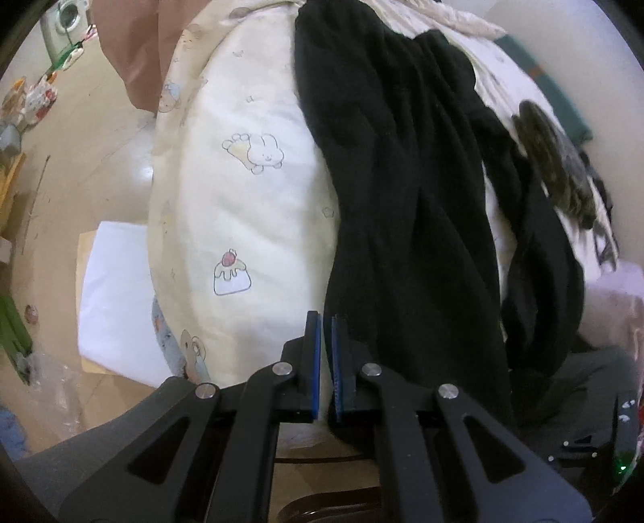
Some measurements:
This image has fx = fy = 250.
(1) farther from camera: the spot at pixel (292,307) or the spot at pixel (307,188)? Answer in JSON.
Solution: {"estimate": "spot at pixel (307,188)"}
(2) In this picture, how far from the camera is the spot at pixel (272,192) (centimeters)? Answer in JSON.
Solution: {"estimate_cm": 19.2}
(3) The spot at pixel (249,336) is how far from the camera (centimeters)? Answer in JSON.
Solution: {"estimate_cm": 15.9}
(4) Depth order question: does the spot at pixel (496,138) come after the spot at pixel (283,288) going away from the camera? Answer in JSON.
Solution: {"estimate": true}
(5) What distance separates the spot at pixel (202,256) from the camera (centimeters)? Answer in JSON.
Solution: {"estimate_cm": 17.0}
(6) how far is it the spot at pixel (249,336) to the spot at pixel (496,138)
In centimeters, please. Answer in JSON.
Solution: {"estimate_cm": 44.1}
